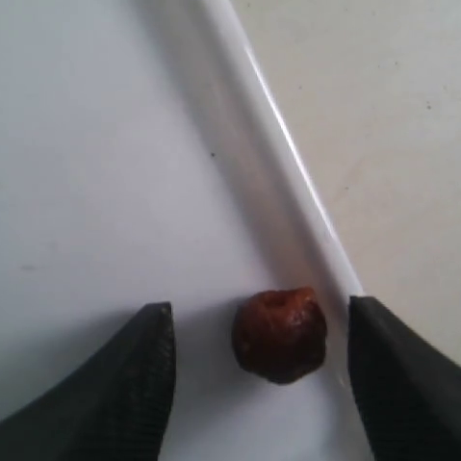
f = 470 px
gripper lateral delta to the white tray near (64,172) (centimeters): left by 4.6
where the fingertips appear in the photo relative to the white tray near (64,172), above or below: below
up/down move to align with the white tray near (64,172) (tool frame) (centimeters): up by 4.0
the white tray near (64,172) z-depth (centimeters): 11.2
